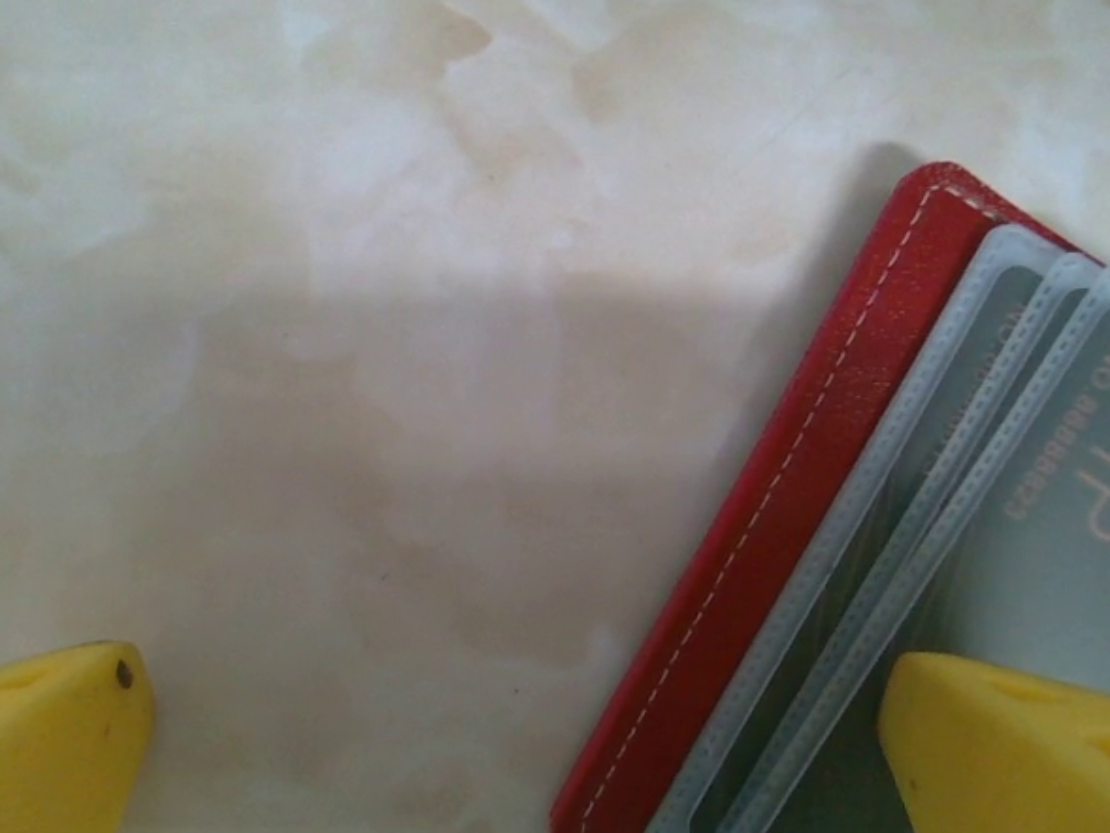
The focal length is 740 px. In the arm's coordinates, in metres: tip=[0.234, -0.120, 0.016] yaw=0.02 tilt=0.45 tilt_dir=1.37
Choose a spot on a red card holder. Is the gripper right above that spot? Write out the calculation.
Red card holder: at (941, 212)
Going straight down, the gripper lands at: (512, 667)
Error right in the image ≈ 0.053 m
Error up in the image ≈ 0.061 m
Image right, in the arm's axes = (cos(yaw), sin(yaw)) = (cos(0.02), sin(0.02)) = (1.000, 0.020)
Image up, in the arm's axes = (-sin(yaw), cos(yaw)) = (-0.020, 1.000)
Move = error right × image right + error up × image up = 0.053 × (1.000, 0.020) + 0.061 × (-0.020, 1.000) = (0.052, 0.062) m
Goal = tip + move = (0.234, -0.120) + (0.052, 0.062) = (0.286, -0.058) m
Distance to move = √(0.052² + 0.062²) = 0.081 m
Lined up (within 0.02 m)? 0.081 ≥ 0.02, so no
